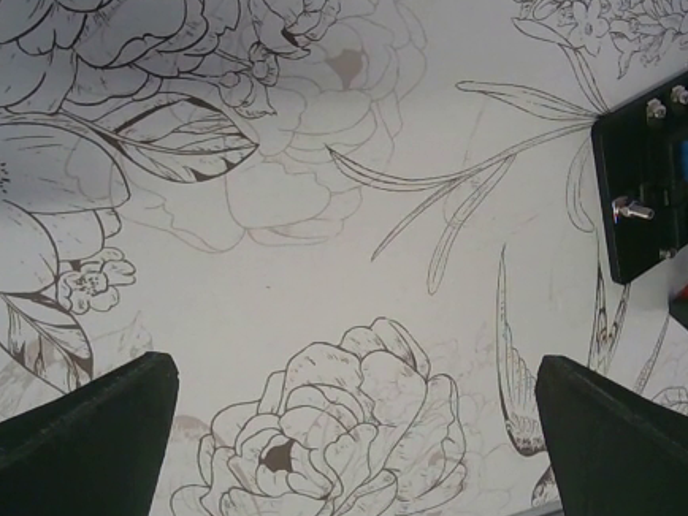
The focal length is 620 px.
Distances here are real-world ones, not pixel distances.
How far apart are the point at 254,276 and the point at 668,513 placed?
0.164 m

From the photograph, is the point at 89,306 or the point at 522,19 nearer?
the point at 89,306

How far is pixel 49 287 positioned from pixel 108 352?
3.0 cm

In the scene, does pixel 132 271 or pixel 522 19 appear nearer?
pixel 132 271

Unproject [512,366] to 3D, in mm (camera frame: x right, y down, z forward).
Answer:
(81, 52, 294)

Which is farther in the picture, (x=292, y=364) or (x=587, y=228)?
(x=587, y=228)

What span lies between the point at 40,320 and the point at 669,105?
0.268m

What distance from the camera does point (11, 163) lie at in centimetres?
18.2

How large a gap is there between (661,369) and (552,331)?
0.322ft

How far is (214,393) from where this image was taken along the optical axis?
0.232m

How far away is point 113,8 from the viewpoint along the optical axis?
18.1 centimetres

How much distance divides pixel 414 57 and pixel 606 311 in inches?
6.65

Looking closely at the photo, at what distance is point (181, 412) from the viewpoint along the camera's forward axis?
0.228 meters

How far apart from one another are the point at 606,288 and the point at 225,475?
201 millimetres

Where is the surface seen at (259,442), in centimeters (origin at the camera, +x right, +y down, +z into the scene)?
(-3.4, 7.4, 24.7)

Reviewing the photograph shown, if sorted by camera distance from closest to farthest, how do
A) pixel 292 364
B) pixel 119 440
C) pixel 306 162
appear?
pixel 119 440 → pixel 306 162 → pixel 292 364

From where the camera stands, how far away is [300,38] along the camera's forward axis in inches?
8.08

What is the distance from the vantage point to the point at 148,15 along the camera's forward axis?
0.607 feet

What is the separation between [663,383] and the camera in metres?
0.351

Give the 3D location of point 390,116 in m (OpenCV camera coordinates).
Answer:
(0.017, -0.051, 0.227)

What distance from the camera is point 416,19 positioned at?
0.720 ft

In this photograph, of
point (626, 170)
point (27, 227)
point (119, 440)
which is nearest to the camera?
point (119, 440)

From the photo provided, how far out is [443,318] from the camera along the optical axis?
26.6 cm
